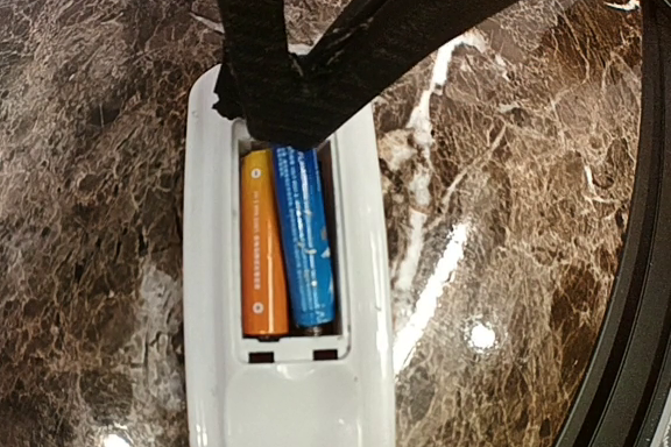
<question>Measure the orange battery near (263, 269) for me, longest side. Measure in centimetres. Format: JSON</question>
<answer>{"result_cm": 4.2}</answer>
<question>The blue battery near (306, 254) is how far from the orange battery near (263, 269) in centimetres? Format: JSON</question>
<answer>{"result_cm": 1.0}</answer>
